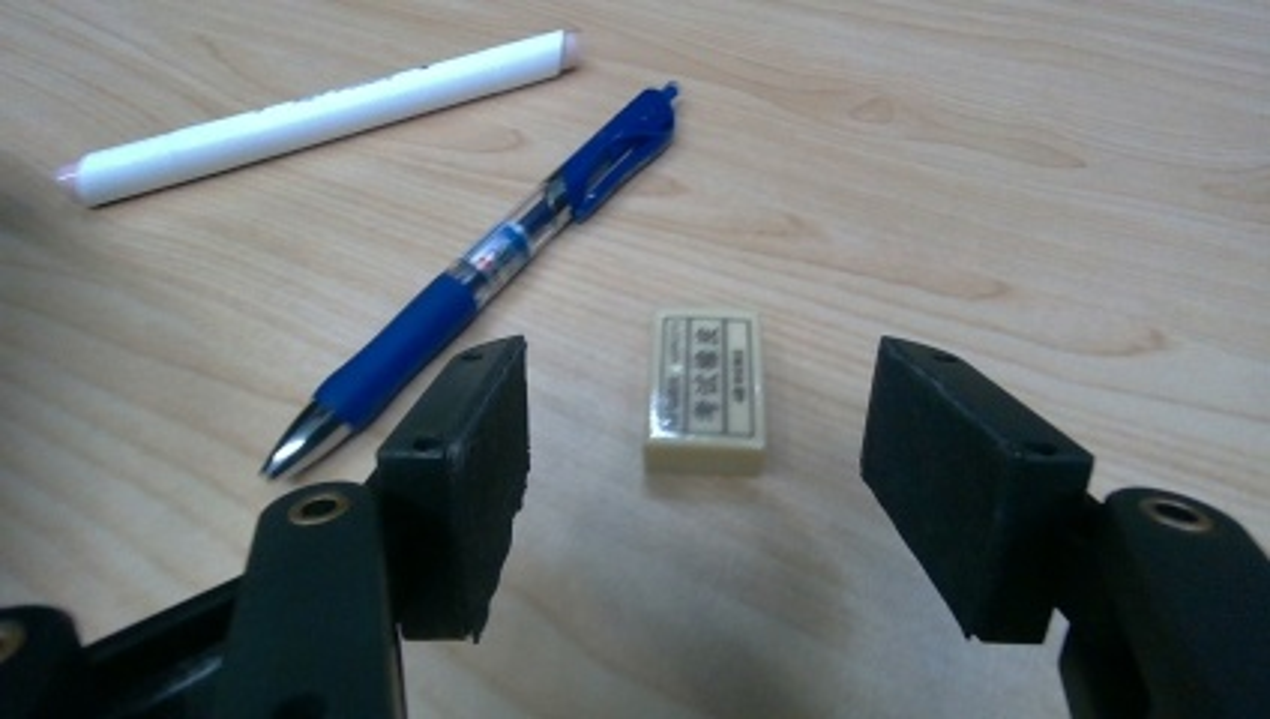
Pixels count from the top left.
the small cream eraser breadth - 2.1cm.
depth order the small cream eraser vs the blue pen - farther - The blue pen.
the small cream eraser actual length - 3.3cm.
